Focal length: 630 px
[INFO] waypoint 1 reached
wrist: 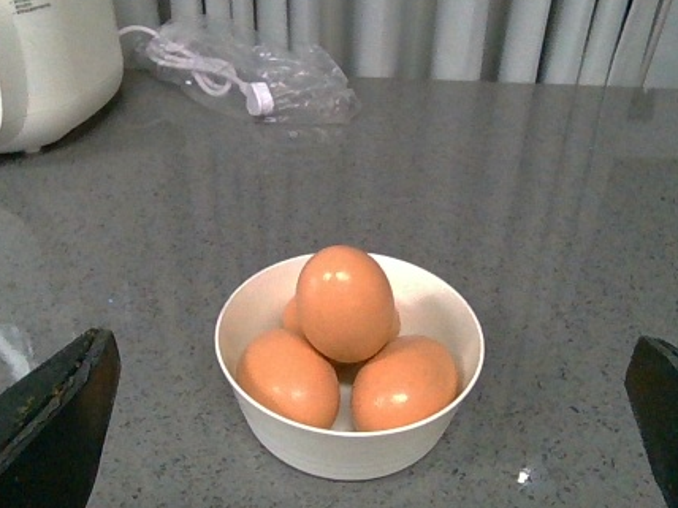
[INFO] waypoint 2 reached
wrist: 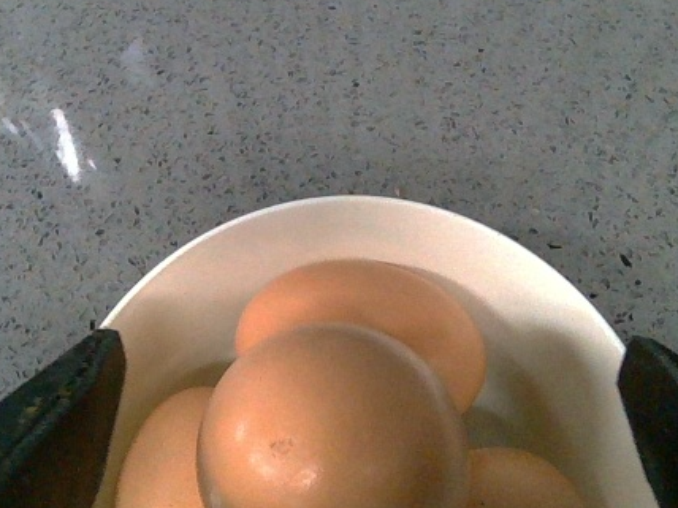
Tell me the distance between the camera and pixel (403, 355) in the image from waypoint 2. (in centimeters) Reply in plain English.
From the lens, pixel (403, 355) in the image from waypoint 2 is about 9.5 centimeters away.
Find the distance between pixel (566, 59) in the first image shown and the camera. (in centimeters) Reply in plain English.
From the lens, pixel (566, 59) in the first image shown is about 70.7 centimeters away.
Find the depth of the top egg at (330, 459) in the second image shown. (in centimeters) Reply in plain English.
Relative to the camera, the top egg at (330, 459) in the second image shown sits at a depth of 8.5 centimeters.
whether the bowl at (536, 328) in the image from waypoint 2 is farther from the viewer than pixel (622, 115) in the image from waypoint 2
no
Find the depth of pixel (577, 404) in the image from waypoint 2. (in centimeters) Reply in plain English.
The scene depth at pixel (577, 404) in the image from waypoint 2 is 13.3 centimeters.
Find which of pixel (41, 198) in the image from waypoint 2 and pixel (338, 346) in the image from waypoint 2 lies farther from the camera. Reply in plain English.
Of pixel (41, 198) in the image from waypoint 2 and pixel (338, 346) in the image from waypoint 2, the one farther from the camera is pixel (41, 198) in the image from waypoint 2.
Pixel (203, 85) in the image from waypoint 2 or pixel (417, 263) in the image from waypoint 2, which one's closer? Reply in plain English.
Looking at pixel (417, 263) in the image from waypoint 2 and pixel (203, 85) in the image from waypoint 2, the camera sits closer to pixel (417, 263) in the image from waypoint 2.
